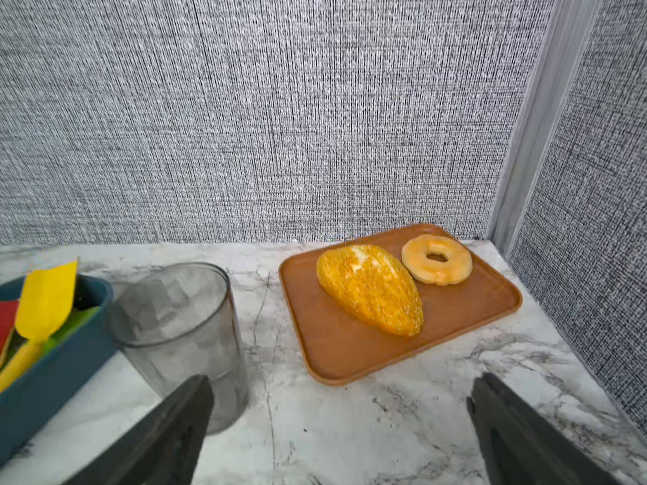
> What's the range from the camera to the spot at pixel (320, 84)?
38.7 centimeters.
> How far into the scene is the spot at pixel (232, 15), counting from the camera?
36.1 centimeters.
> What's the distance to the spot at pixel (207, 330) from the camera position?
20.6 centimeters.
